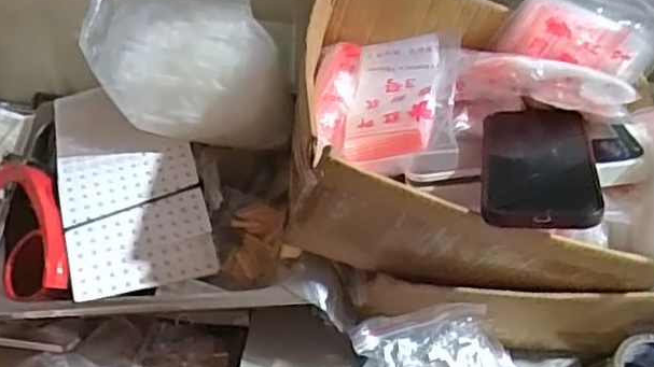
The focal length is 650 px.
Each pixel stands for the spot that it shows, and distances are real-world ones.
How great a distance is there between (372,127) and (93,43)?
230 mm

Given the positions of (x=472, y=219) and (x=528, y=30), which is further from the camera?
(x=528, y=30)

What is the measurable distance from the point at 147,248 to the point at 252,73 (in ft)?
0.611

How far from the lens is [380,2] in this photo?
0.644 metres

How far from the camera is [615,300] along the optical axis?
1.737ft

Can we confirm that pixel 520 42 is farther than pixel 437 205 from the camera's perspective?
Yes

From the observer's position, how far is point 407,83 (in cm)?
57.5

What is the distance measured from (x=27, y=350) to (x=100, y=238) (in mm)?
132

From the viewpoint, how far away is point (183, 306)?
0.561m

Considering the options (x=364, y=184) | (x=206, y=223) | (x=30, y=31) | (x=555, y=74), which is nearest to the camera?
(x=364, y=184)

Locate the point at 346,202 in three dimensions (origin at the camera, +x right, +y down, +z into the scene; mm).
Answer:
(14, 14, 486)

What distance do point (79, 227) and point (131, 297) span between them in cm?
8.2

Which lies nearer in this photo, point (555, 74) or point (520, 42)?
point (555, 74)

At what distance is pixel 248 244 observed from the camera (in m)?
0.618

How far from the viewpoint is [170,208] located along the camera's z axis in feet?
2.005

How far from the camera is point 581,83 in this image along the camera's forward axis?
0.547 meters

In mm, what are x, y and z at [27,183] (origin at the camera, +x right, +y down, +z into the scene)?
(-276, 0, 606)

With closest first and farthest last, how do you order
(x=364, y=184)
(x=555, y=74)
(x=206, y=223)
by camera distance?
(x=364, y=184) → (x=555, y=74) → (x=206, y=223)

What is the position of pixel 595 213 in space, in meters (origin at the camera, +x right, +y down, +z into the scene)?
(0.179, 0.020, 0.434)

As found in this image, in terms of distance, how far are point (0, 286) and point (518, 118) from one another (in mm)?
483

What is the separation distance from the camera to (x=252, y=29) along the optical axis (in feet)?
1.890

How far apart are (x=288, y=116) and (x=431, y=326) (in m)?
0.252

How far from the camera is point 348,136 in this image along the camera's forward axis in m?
0.559
